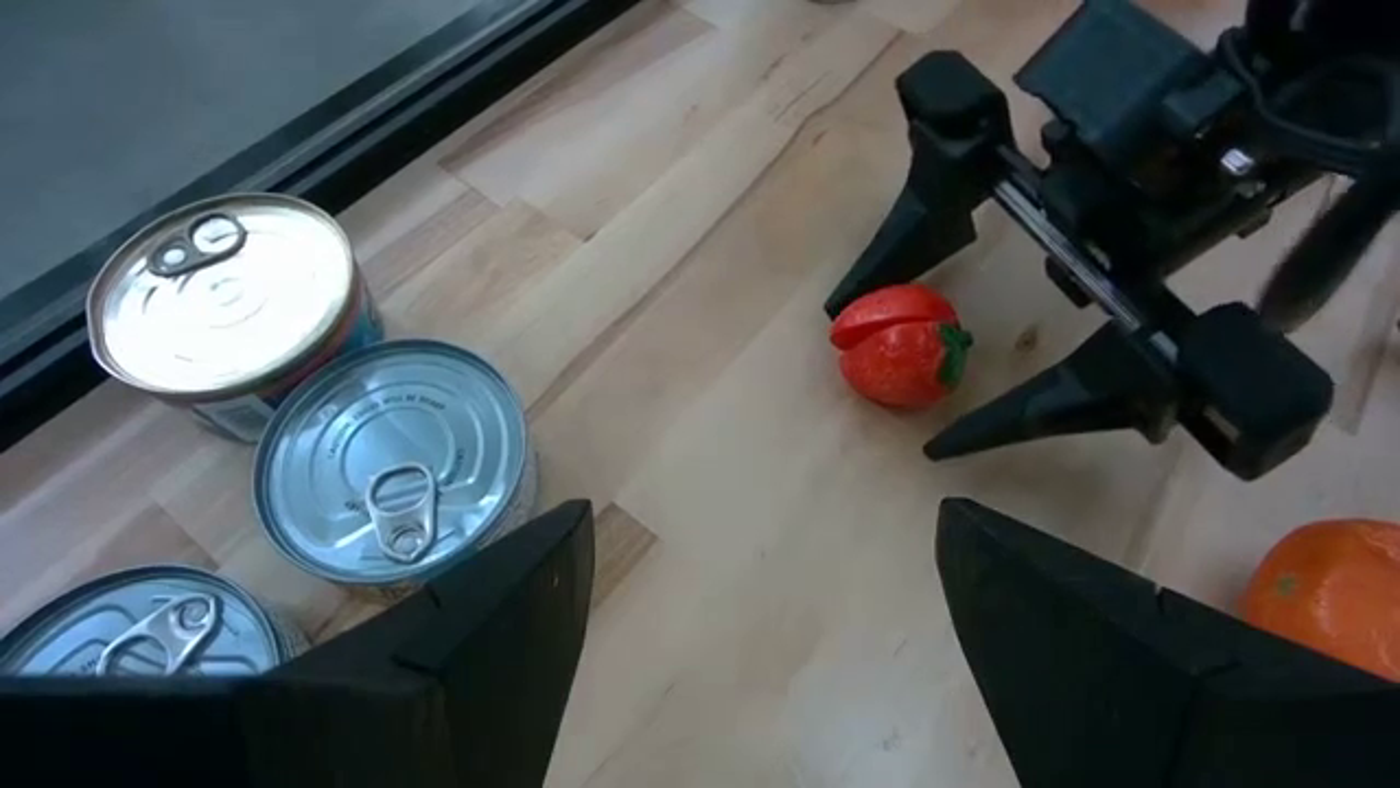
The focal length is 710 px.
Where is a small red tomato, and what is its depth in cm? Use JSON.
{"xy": [902, 340], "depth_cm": 25.2}
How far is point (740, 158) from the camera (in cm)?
34.4
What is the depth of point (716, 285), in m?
0.306
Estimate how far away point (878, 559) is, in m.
0.251
